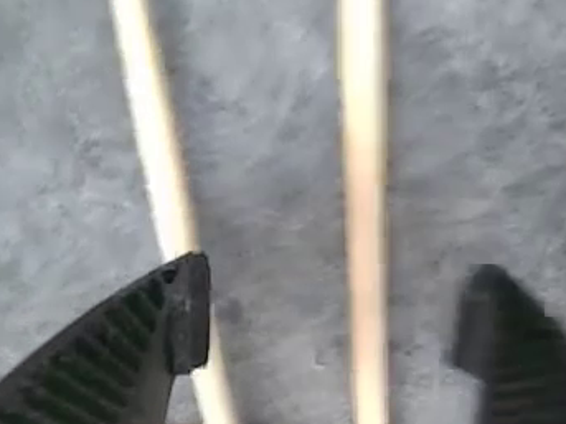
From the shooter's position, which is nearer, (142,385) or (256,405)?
(142,385)

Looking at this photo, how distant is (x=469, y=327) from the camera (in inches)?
4.63

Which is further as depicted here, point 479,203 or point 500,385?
point 479,203

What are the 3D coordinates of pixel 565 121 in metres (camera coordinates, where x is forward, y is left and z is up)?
(0.129, -0.048, 0.015)

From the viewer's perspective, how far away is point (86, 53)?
0.122m

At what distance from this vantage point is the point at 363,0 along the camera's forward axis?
113 mm

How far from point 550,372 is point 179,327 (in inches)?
2.07

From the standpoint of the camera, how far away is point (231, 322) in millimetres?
144

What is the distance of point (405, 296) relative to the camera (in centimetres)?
14.3

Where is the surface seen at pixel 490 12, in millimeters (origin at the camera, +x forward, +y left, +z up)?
(120, -33, 32)

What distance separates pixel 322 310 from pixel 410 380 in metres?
0.023

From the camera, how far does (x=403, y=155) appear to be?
130mm

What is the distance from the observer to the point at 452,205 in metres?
0.135

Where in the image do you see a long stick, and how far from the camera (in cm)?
(360, 93), 12.0 cm

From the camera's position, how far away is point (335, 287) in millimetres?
142

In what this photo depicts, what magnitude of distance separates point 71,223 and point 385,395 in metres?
0.069
